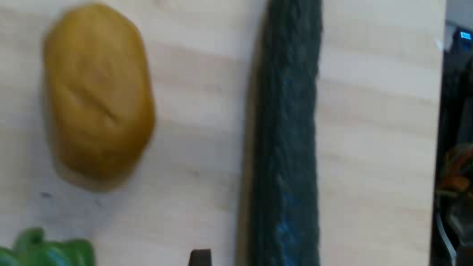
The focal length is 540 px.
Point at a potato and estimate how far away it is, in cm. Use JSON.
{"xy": [97, 80], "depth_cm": 26.3}
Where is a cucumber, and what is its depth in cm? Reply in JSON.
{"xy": [284, 219], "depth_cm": 27.7}
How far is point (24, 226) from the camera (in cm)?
29.2
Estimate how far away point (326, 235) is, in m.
0.314
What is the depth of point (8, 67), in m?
0.311
